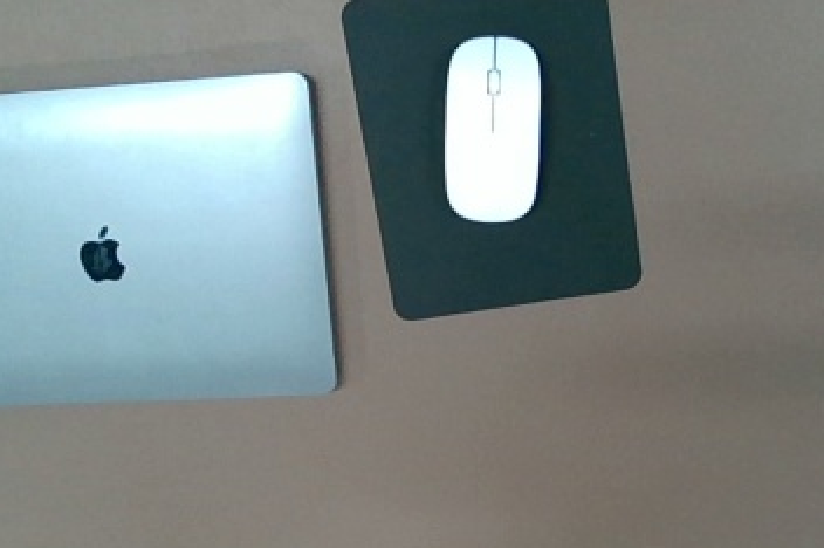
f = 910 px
Input: Measured horizontally, which is nearer the left border of the photo: the silver laptop seen at column 99, row 244 or the mouse seen at column 495, row 92? Format: JSON
Output: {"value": "the silver laptop"}
Input: In the image, which direction should the mouse seen at column 495, row 92 be nudged to increase its distance from the silver laptop seen at column 99, row 244, left or right? Format: JSON
Output: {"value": "right"}
Input: If your backpack had only a little room left, which would be easier to squeeze in: the silver laptop seen at column 99, row 244 or the mouse seen at column 495, row 92? Format: JSON
Output: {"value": "the mouse"}
